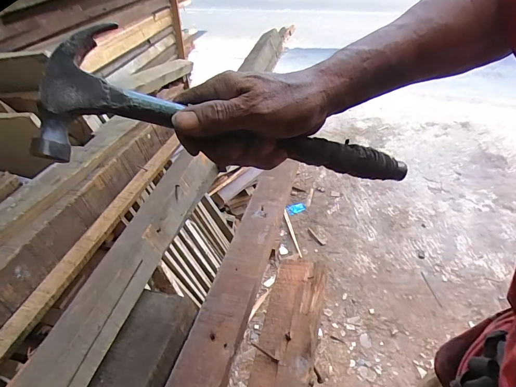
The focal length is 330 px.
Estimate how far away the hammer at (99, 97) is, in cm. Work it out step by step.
Opposite edges: (32, 144), (406, 165)
Physical size across the line of sight ≈ 34.4 cm
Size in pixels = √((406 − 32)² + (165 − 144)²) = 375 px
Distance from the camera = focal length × physical size ÷ size in pixels = 330 × 34.4 ÷ 375 = 30.3 cm
